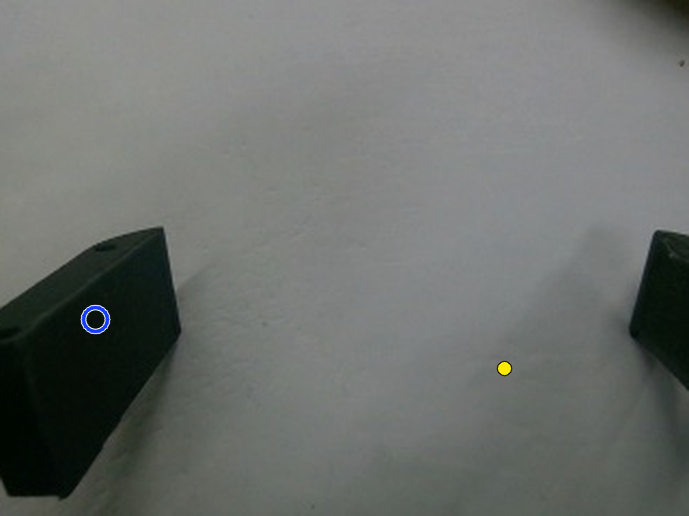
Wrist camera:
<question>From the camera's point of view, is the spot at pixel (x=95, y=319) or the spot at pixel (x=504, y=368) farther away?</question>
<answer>The spot at pixel (x=504, y=368) is further away.</answer>
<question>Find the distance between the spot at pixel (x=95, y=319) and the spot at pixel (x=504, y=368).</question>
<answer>Close to 0.072 m.</answer>
